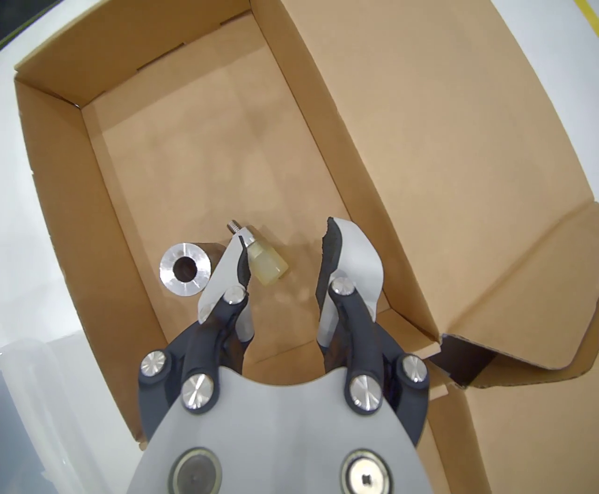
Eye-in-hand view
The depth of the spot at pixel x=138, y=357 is 175mm.
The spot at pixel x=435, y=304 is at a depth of 124mm.
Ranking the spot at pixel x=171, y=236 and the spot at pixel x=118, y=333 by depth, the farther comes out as the spot at pixel x=171, y=236.
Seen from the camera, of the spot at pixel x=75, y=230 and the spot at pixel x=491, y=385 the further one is the spot at pixel x=75, y=230.
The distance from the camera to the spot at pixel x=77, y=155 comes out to 196mm.
